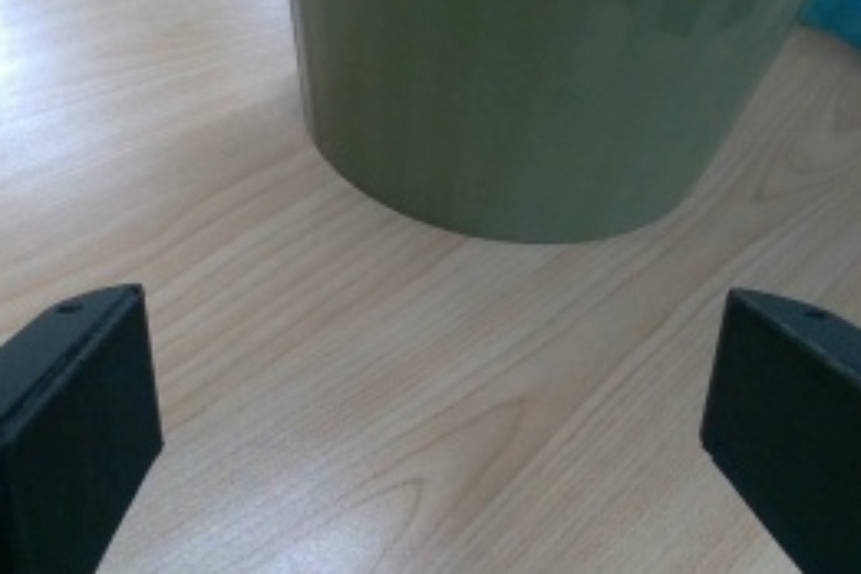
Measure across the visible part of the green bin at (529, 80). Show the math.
Physical size ≈ 14.5 cm
Edge pixels: (305, 97), (747, 97)
Size in the image = 747 − 305 = 442 px
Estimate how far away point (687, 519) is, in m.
0.18
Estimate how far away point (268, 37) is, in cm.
31.9
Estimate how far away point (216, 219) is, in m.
0.24
